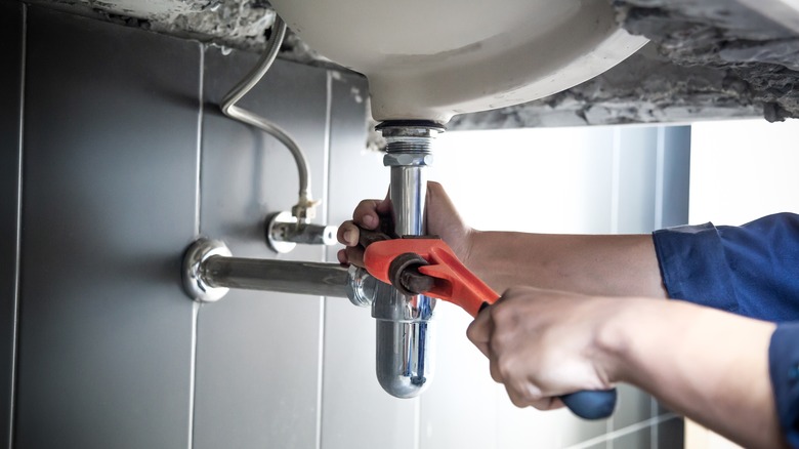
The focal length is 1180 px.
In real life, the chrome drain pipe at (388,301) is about 25.2 cm long.
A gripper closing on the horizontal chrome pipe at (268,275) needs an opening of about 3.0 cm.
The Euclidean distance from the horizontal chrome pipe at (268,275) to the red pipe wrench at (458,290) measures 33.5 cm.
